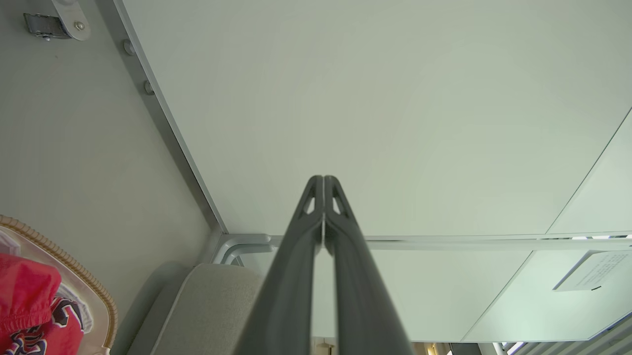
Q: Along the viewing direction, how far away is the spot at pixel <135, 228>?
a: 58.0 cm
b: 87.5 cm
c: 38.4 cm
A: a
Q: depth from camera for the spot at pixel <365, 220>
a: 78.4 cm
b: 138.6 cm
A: a
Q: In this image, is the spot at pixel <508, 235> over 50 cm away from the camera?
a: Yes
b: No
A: a
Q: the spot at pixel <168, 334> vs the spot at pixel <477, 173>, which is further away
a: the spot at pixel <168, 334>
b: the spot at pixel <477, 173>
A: b
